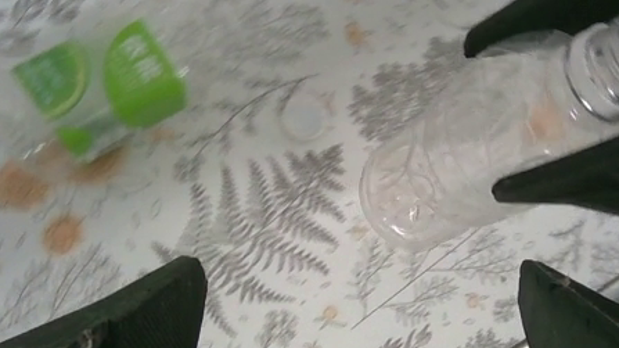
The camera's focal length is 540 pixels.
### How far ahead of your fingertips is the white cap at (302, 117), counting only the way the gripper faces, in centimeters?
Roughly 20.6 cm.

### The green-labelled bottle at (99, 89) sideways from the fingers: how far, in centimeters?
14.0 cm left.

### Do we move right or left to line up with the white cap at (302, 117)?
Left.

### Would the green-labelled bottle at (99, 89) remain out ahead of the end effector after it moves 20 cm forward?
No.

